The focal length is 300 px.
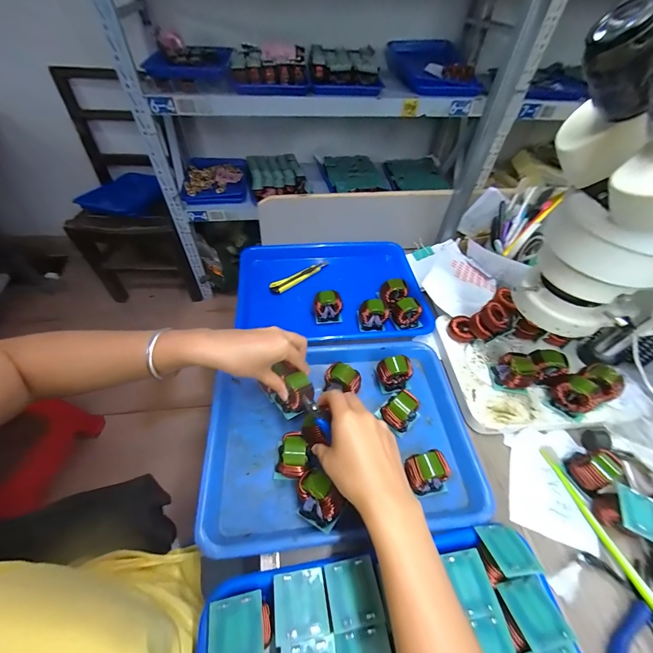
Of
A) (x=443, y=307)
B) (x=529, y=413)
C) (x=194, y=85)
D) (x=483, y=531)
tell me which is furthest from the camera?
(x=194, y=85)

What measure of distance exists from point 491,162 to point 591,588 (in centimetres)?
134.2

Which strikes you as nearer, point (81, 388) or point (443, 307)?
point (81, 388)

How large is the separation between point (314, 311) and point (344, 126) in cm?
96.3

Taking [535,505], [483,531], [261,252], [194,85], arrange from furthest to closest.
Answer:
[194,85], [261,252], [535,505], [483,531]

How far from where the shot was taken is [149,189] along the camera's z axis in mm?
1253

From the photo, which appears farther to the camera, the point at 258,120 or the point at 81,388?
the point at 258,120

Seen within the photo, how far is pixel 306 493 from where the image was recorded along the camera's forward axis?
1.063 ft

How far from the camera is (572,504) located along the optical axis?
37.1 centimetres

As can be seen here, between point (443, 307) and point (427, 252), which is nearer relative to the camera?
point (443, 307)

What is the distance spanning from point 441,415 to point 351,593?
24.3 cm

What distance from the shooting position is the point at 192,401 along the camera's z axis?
1218mm

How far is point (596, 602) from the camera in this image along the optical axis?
32.4 cm

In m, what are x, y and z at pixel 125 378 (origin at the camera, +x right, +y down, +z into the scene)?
(-0.222, 0.057, 0.332)

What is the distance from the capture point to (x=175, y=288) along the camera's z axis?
5.673 ft

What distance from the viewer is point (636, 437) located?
404mm

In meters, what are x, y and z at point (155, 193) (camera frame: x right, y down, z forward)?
(-0.695, -0.541, 1.225)

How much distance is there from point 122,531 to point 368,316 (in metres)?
0.448

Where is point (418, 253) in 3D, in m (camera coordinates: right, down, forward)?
(0.199, -0.158, 0.650)

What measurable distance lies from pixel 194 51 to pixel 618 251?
1474 millimetres

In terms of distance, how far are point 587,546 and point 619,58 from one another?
458 mm

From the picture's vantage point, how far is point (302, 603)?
264mm

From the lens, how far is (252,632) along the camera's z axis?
0.250 meters
